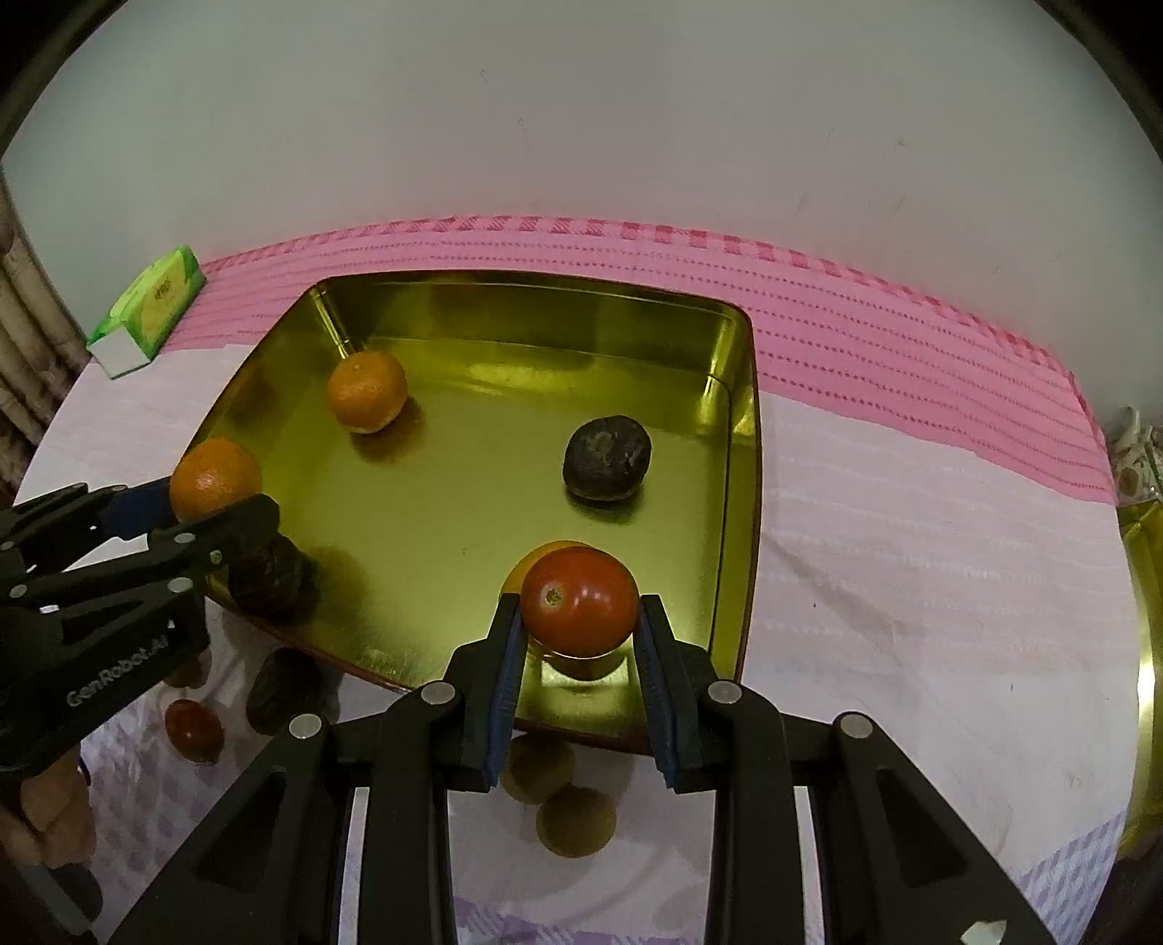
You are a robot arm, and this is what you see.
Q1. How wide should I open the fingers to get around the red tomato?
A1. Roughly 29 mm

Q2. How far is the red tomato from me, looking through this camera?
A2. Roughly 102 mm

